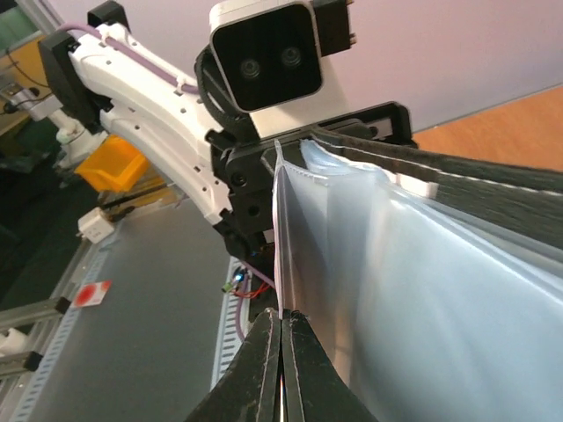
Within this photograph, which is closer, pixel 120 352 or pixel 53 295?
pixel 120 352

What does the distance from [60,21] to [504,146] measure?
0.773m

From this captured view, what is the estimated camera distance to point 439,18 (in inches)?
22.77

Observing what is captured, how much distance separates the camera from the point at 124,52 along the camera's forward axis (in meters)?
0.337

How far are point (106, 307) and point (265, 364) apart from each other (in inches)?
27.38

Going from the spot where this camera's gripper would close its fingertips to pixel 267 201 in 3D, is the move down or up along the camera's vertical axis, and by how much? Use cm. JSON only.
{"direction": "up", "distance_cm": 3.7}

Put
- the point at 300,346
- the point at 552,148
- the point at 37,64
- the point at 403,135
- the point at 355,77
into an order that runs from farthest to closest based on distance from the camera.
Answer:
the point at 37,64
the point at 355,77
the point at 552,148
the point at 403,135
the point at 300,346

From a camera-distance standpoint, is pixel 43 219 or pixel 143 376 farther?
pixel 43 219

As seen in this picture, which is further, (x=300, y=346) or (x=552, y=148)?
(x=552, y=148)

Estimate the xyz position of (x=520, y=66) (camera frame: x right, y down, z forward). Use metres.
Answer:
(0.445, -0.262, 0.630)

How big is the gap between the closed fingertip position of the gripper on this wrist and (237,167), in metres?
0.095

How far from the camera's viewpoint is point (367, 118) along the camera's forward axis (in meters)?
0.181

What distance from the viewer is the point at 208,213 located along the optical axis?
0.446 m

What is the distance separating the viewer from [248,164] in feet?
0.553

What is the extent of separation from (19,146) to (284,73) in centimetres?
563.6

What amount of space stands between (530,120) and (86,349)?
2.768 ft

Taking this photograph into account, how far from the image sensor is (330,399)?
54mm

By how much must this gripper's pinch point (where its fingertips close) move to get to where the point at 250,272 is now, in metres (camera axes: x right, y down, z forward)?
(-0.047, 0.070, 0.468)

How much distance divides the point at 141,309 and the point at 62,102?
37.1 cm

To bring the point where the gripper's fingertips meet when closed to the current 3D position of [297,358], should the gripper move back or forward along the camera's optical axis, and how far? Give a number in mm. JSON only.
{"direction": "back", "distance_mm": 27}

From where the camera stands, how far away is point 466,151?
1.856 feet

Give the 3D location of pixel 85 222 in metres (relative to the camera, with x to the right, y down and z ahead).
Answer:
(-0.458, 0.034, 0.815)

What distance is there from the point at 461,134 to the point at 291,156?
22.00 inches

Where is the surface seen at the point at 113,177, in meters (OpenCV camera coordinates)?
(-0.398, -0.075, 0.826)

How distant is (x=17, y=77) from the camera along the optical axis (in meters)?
0.722

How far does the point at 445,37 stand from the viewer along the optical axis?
1.968 feet

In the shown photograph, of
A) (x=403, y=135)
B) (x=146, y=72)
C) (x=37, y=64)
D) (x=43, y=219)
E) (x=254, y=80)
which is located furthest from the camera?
(x=43, y=219)
